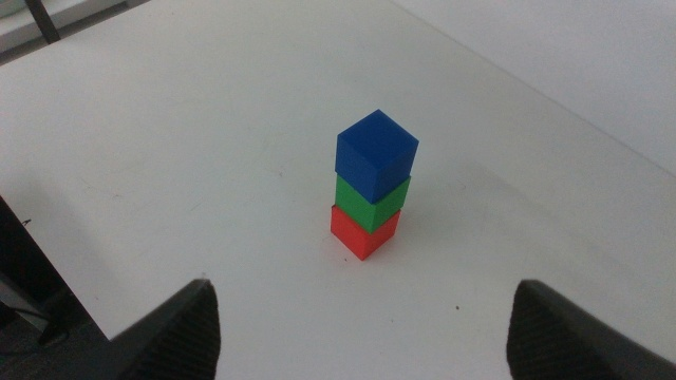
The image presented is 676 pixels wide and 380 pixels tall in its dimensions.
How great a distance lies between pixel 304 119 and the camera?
0.61m

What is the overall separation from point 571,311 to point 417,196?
461mm

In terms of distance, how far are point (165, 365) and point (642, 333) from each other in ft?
1.74

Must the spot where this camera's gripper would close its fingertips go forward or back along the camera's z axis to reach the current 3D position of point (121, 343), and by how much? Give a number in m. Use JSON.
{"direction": "back", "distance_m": 0.035}

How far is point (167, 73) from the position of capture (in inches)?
25.21

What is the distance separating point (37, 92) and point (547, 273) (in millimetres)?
651

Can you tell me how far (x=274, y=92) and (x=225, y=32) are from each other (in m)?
0.14

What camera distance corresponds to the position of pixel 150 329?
0.09 metres

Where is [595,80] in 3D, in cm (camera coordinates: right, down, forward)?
(32.0, -13.5, 59.8)

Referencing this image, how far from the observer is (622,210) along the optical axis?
566 millimetres

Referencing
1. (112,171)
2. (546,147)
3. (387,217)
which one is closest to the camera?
(387,217)

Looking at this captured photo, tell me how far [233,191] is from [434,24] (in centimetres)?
41.3

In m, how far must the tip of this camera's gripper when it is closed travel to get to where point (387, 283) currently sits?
0.38

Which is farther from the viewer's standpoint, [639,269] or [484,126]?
[484,126]

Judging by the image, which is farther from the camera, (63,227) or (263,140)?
(263,140)

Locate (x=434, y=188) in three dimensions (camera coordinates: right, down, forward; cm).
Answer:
(11.4, -0.1, 56.4)

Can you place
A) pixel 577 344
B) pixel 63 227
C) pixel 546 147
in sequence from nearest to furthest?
pixel 577 344 → pixel 63 227 → pixel 546 147

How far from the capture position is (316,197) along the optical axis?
0.55 m

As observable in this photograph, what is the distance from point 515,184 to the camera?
0.58 metres

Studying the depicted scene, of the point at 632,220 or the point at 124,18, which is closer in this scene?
the point at 632,220

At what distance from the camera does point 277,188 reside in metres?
0.55

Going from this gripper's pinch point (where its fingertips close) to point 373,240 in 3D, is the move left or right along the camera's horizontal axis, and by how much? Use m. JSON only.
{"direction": "right", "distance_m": 0.029}

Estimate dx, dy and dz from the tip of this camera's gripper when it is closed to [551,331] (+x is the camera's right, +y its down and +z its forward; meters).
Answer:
(0.037, -0.003, -0.021)

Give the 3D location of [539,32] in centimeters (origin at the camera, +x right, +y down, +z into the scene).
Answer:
(25.8, -20.2, 61.7)

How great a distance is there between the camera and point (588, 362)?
0.279ft

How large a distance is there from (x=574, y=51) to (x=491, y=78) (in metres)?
0.11

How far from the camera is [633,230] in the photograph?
55.0cm
